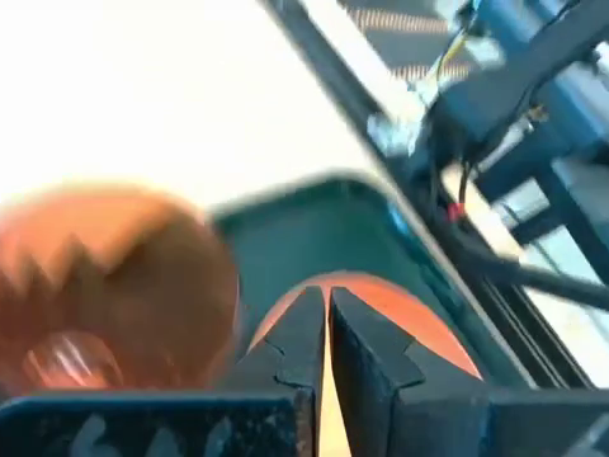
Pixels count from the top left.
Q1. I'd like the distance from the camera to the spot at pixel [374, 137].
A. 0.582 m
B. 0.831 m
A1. A

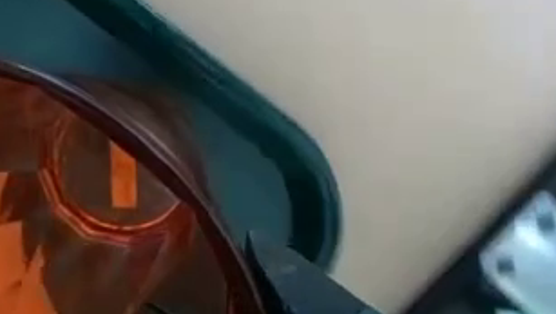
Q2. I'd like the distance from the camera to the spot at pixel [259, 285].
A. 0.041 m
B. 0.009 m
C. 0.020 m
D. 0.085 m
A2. D

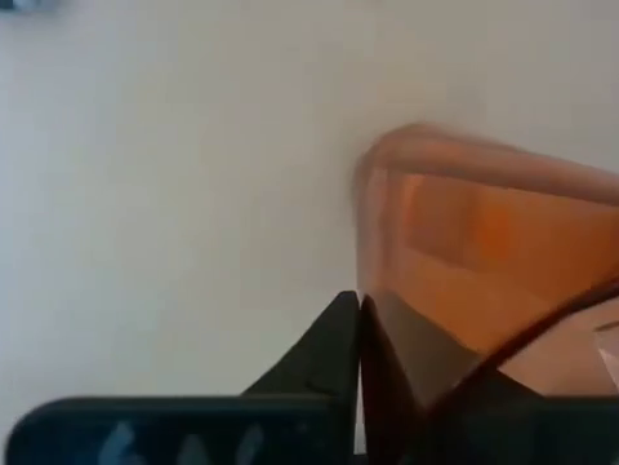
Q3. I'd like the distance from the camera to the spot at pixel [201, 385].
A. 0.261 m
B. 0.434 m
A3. A

